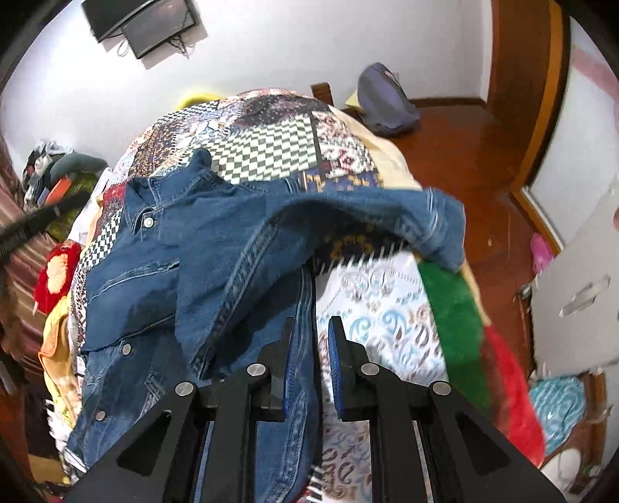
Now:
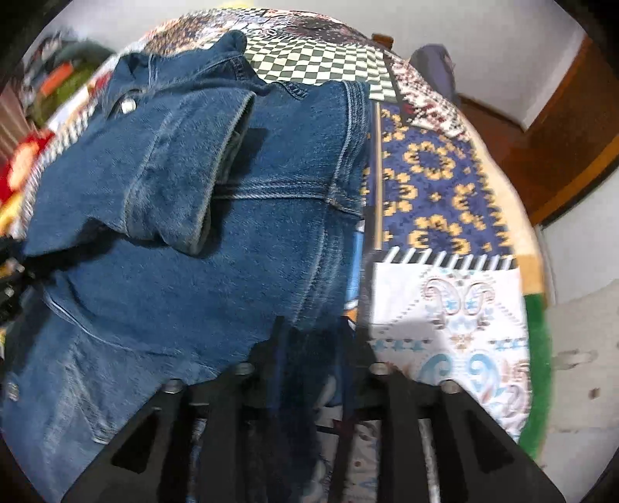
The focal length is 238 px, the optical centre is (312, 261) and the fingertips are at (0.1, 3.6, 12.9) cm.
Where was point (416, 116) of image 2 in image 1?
[331, 169]
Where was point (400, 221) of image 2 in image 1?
[324, 247]
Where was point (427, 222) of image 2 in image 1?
[341, 242]
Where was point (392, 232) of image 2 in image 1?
[320, 256]
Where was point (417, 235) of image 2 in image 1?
[335, 252]
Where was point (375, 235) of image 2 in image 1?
[312, 263]
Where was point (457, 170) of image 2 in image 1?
[362, 197]
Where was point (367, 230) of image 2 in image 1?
[307, 262]
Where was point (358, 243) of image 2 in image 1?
[302, 271]
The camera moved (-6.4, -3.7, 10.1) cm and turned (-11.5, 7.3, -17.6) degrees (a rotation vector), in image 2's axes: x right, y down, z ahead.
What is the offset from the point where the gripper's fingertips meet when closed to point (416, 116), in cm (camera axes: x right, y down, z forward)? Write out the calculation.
In image 1: (331, 169)
Lens distortion: too large to triangulate
Depth by eye ≈ 18.0 cm
Right of the camera ≈ 10.0 cm
Down from the camera ≈ -13.8 cm
From the fingertips = (right, down, depth) - fingertips = (10.0, -13.8, 18.0) - (0.1, 3.6, 12.9) = (9.9, -17.4, 5.1) cm
Would closing now pinch that exact spot? no
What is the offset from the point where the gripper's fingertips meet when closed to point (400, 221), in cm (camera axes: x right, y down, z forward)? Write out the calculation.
In image 1: (324, 247)
Lens distortion: small
Without the rotation = (324, 247) rotated by (11.5, -7.3, 17.6) degrees = (305, 198)
Parallax in x = 305 - 400 = -95 px
Pixels from centre = 305 - 312 = -7 px
Depth = (focal length * move right - pixels from centre * move ahead) / parallax = (238 * (-6.4) - (-7) * 10.1) / (-95) = (-1523.2 - (-70.7)) / (-95) = -1452.5 / (-95) = 15.3 cm
Right of the camera ≈ 6.0 cm
Down from the camera ≈ -2.7 cm
From the fingertips = (right, down, depth) - fingertips = (6.0, -2.7, 15.3) - (0.1, 3.6, 12.9) = (5.9, -6.3, 2.4) cm
Would closing now pinch that exact spot? no
